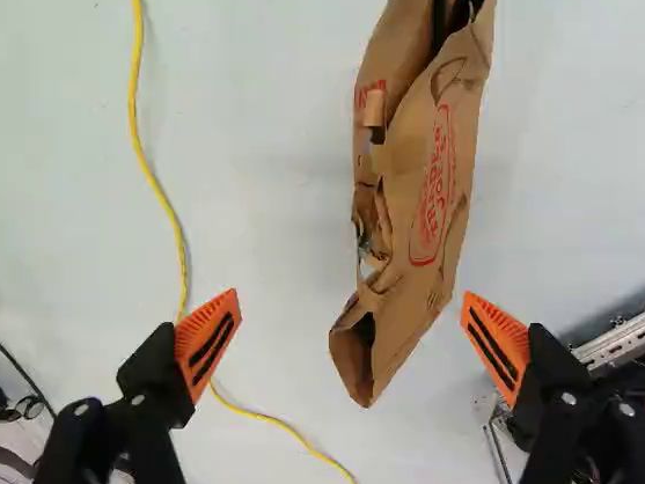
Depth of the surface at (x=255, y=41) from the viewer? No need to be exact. Approx. 42 centimeters
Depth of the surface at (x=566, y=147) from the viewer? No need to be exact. Approx. 38 centimeters
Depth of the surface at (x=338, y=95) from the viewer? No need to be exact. Approx. 42 centimeters
